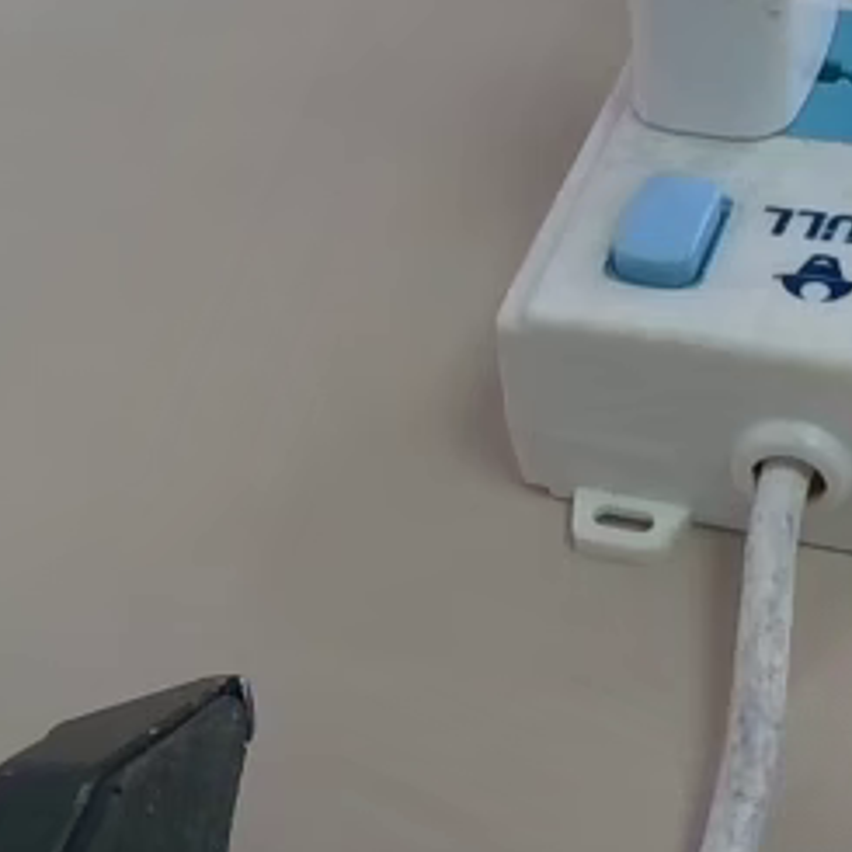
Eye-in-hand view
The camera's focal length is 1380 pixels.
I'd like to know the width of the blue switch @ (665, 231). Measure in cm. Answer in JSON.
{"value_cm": 1.2}
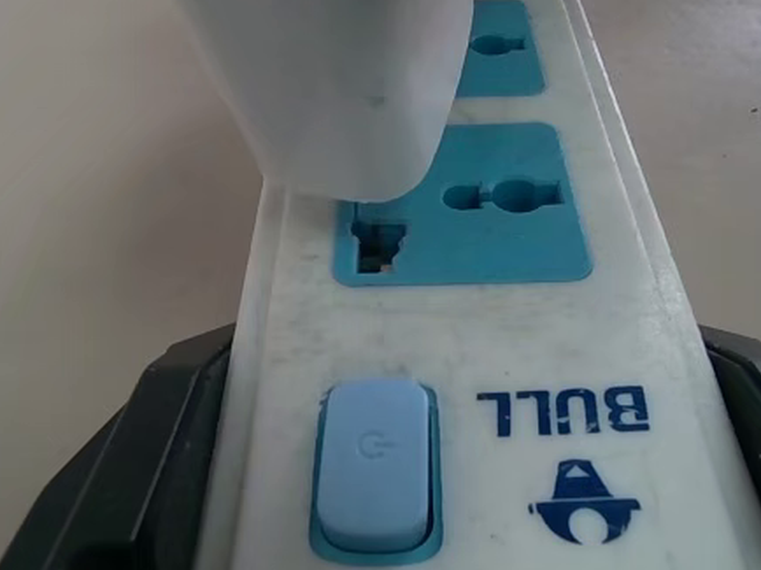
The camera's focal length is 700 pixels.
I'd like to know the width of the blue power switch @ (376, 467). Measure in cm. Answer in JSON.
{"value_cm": 1.1}
